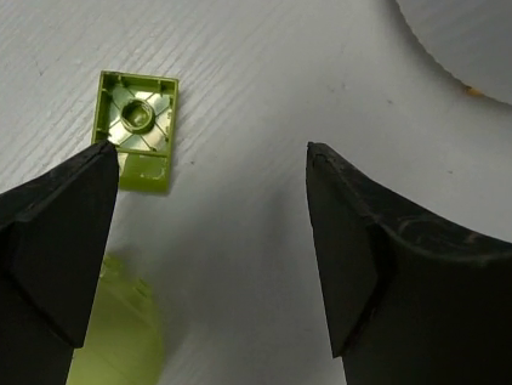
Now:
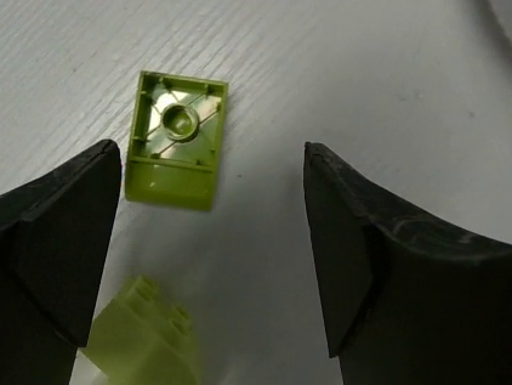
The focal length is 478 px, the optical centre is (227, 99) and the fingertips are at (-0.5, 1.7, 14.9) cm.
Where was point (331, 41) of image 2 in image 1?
[269, 42]
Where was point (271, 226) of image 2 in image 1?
[222, 206]
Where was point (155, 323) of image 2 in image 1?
[121, 289]
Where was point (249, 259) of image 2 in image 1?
[203, 236]
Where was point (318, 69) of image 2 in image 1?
[259, 67]
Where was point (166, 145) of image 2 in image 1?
[125, 136]
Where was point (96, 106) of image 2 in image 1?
[62, 105]
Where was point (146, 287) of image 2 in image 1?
[111, 260]
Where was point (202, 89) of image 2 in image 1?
[155, 86]
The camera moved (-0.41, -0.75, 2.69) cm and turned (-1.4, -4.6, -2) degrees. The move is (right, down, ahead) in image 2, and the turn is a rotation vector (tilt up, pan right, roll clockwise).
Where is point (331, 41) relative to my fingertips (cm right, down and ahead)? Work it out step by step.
In image 1: (269, 42)
Lens distortion: small
Without the rotation = (269, 42) rotated by (1.4, 4.6, 2) degrees = (310, 32)
Shift in x = 310 - 331 = -21 px
Pixels from centre = 310 - 227 = 83 px
Depth = (focal length * move right - pixels from centre * move ahead) / shift = (478 * (-0.41) - 83 * 2.69) / (-21) = (-195.98 - 223.27) / (-21) = -419.25 / (-21) = 20.0 cm
Right of the camera = (x - centre x) * depth / focal length = (331 - 227) * 20.0 / 478 = 4.4 cm
Down from the camera = (y - centre y) * depth / focal length = (41 - 99) * 20.0 / 478 = -2.4 cm
Offset = (right, down, depth) - fingertips = (4.4, -2.4, 20.0) - (-0.5, 1.7, 14.9) = (4.9, -4.1, 5.1) cm
Between the fingers? no
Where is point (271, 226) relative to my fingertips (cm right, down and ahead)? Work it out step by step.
In image 1: (222, 206)
Lens distortion: small
Without the rotation = (222, 206) rotated by (1.4, 4.6, 2) degrees = (257, 194)
Shift in y = 194 - 226 = -32 px
Pixels from centre = 194 - 99 = 95 px
Depth = (focal length * move down - pixels from centre * move ahead) / shift = (478 * (-0.75) - 95 * 2.69) / (-32) = (-358.5 - 255.55) / (-32) = -614.05 / (-32) = 19.2 cm
Right of the camera = (x - centre x) * depth / focal length = (271 - 227) * 19.2 / 478 = 1.8 cm
Down from the camera = (y - centre y) * depth / focal length = (226 - 99) * 19.2 / 478 = 5.1 cm
Offset = (right, down, depth) - fingertips = (1.8, 5.1, 19.2) - (-0.5, 1.7, 14.9) = (2.3, 3.4, 4.3) cm
Between the fingers? no
